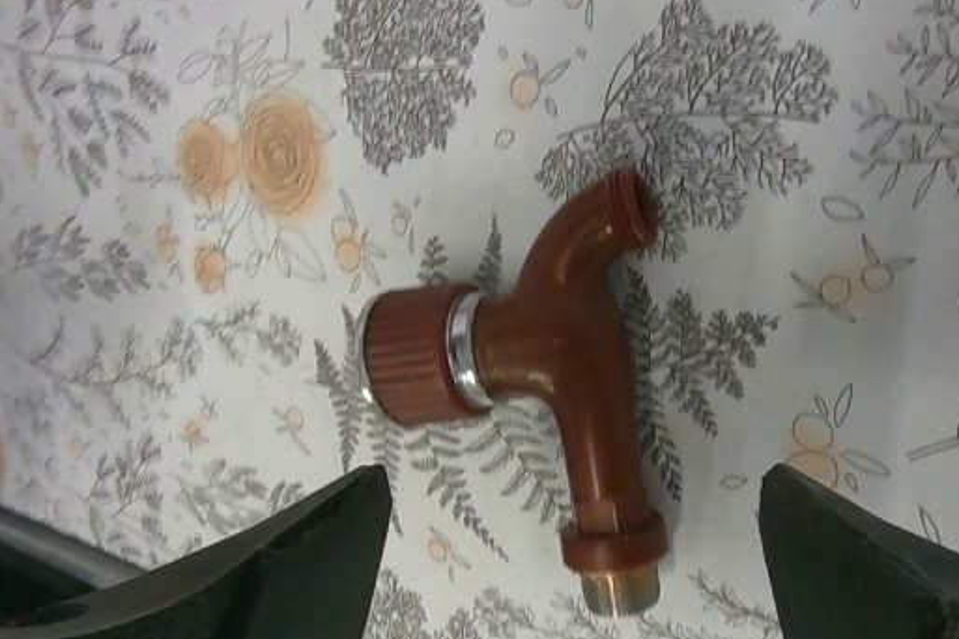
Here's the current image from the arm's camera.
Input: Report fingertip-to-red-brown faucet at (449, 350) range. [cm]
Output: 5.1 centimeters away.
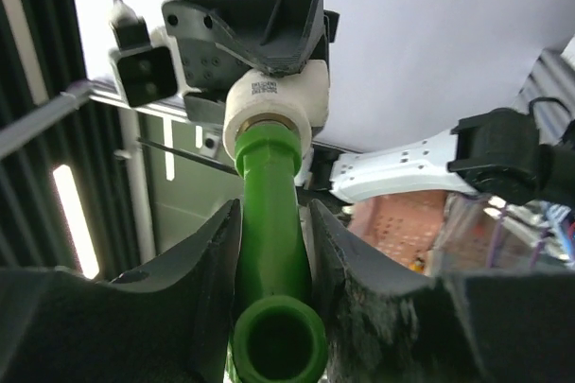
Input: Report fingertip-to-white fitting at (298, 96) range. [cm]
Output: 4.8 centimeters away.
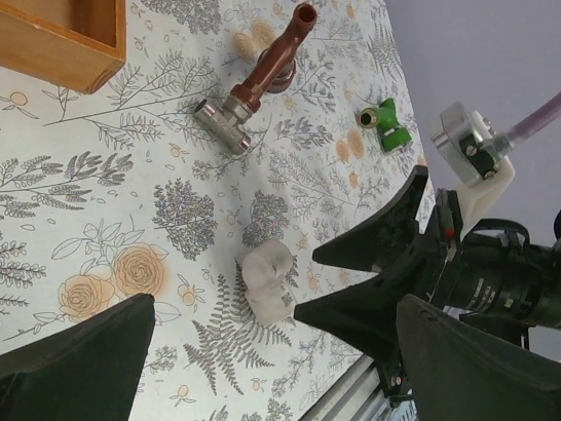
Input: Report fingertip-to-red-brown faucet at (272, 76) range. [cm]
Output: 25.2 centimeters away.
